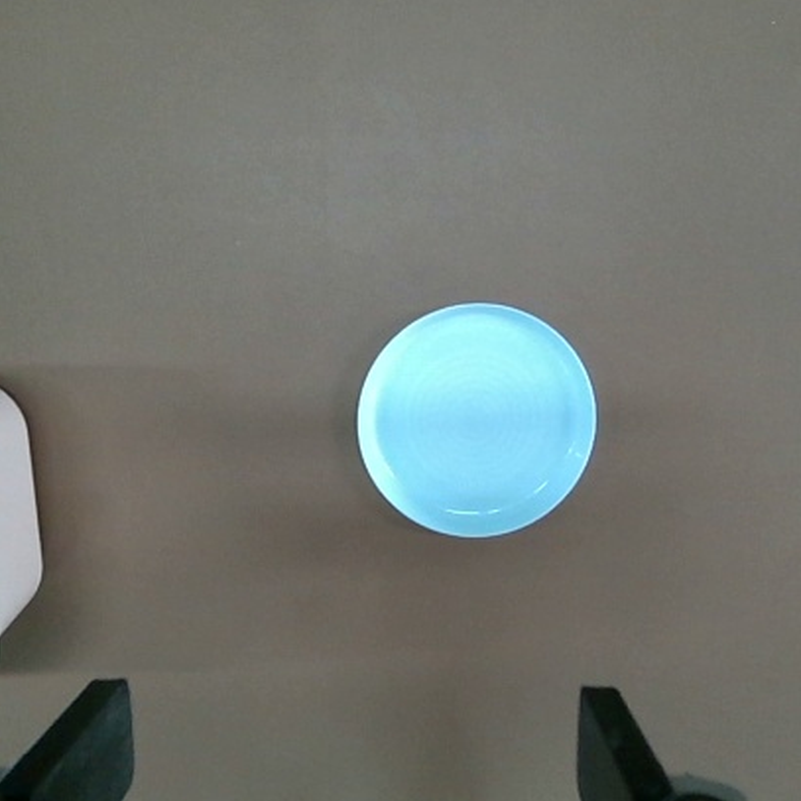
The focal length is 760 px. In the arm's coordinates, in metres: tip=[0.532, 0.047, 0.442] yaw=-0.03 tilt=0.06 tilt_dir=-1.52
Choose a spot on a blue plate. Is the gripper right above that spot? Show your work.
Blue plate: at (479, 398)
Where the gripper would land: (389, 405)
Error right in the picture ≈ 0.070 m
Error up in the picture ≈ 0.005 m
Picture right, in the arm's axes = (cos(yaw), sin(yaw)) = (cos(-0.03), sin(-0.03)) = (1.000, -0.030)
Picture up, in the arm's axes = (-sin(yaw), cos(yaw)) = (0.030, 1.000)
Move = error right * picture right + error up * picture up = 0.070 * (1.000, -0.030) + 0.005 * (0.030, 1.000) = (0.070, 0.003) m
Target = tip + move = (0.532, 0.047) + (0.070, 0.003) = (0.602, 0.050) m
Distance to move = sqrt(0.070^2 + 0.003^2) = 0.070 m
Lined up (within 0.02 m)? 0.070 >= 0.02, so no
